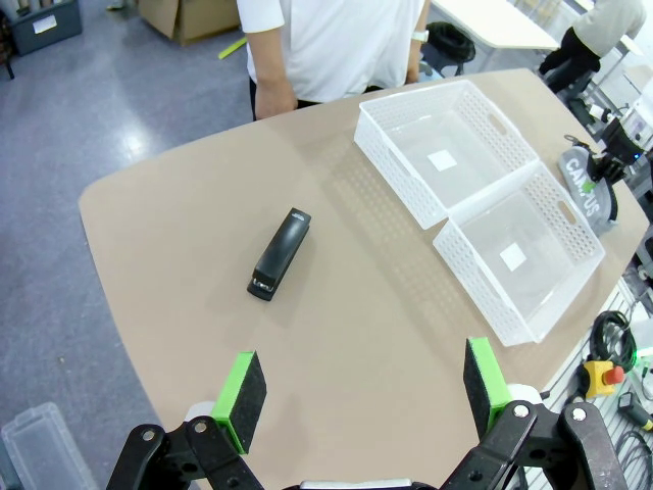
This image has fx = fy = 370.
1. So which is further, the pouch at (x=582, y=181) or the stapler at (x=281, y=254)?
pouch
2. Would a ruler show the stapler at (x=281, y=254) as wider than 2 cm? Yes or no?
yes
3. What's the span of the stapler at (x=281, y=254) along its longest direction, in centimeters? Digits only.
12.0
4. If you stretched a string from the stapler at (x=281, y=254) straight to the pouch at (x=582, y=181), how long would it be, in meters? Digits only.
0.671
